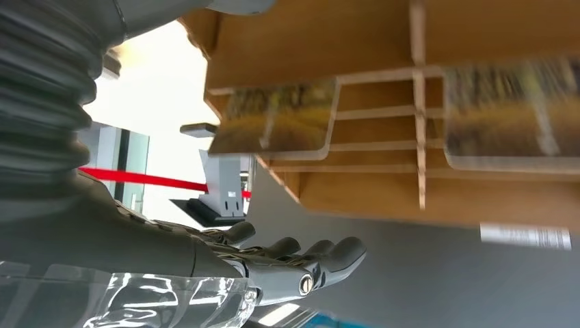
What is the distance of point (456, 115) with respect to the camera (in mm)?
105

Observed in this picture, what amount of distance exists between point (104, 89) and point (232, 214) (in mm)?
1253

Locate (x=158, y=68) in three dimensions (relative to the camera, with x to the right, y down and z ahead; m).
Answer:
(-0.144, -0.110, 0.325)

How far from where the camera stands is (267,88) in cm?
14.4

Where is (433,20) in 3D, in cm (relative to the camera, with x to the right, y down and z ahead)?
(5.6, -5.8, 11.4)

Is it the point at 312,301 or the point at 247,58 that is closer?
the point at 247,58

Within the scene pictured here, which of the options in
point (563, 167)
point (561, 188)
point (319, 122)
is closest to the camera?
point (563, 167)

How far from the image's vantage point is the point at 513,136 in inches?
3.75

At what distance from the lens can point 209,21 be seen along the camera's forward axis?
0.526 feet

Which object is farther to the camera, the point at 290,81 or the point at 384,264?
the point at 384,264

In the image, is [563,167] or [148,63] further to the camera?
[148,63]

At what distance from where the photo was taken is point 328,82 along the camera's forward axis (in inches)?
5.16

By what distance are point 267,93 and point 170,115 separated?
0.406 m

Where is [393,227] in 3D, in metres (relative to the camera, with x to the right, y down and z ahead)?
(0.113, 0.064, 0.319)

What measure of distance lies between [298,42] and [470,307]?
0.277 m

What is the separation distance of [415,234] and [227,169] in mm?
1405

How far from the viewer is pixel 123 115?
1.708 feet

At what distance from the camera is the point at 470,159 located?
0.319 ft

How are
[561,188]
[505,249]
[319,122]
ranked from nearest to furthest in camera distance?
[319,122] → [561,188] → [505,249]

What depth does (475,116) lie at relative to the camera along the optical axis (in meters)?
0.103

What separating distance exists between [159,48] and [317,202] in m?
0.210

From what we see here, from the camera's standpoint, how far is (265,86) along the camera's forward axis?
0.144 meters

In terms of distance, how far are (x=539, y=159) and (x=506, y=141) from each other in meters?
0.010
